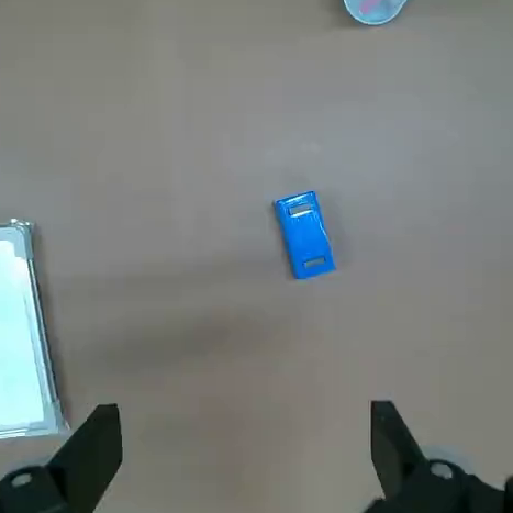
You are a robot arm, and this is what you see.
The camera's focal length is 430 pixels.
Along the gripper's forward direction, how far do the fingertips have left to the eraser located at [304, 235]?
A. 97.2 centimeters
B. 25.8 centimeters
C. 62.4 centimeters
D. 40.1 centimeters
D
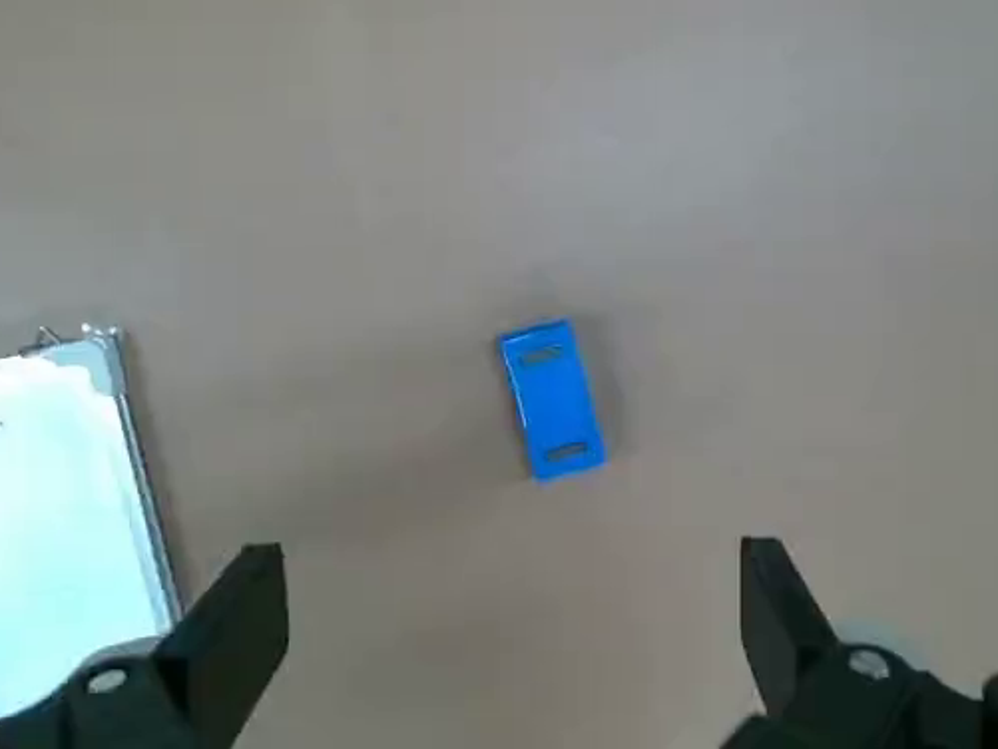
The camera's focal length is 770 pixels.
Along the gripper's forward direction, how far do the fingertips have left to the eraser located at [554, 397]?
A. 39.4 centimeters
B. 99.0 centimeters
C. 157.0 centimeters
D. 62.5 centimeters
A
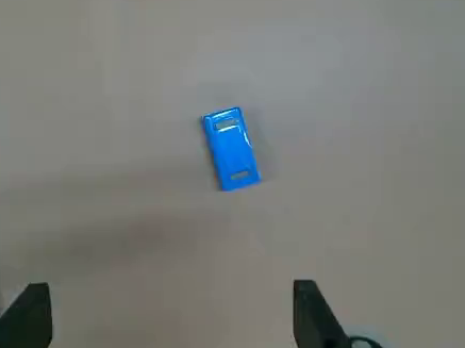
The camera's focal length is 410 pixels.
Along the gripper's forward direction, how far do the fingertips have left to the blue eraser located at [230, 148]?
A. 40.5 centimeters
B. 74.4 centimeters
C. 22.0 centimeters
A
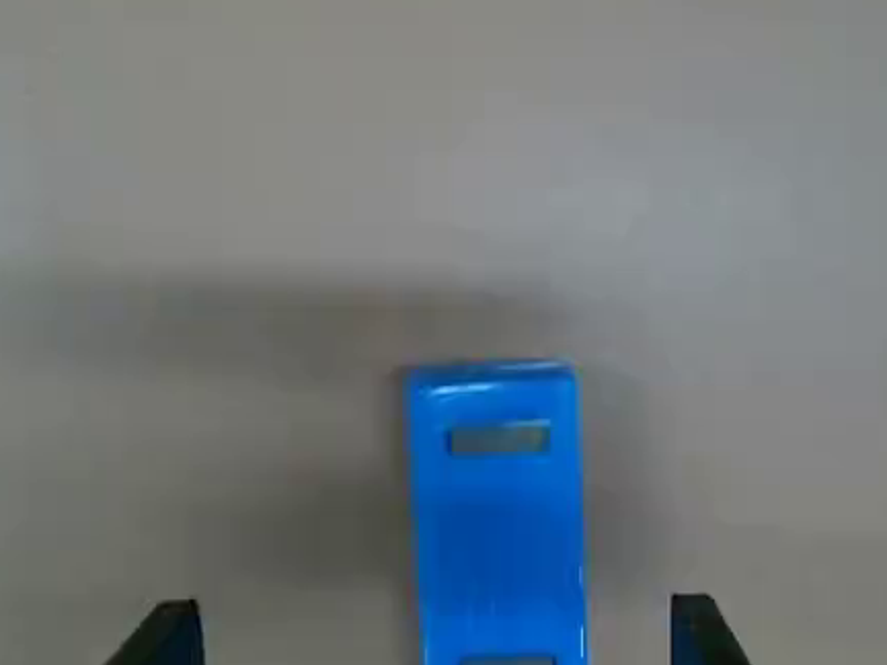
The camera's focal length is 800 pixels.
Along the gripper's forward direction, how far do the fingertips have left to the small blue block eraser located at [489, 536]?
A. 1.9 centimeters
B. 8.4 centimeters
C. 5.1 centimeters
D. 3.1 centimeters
B
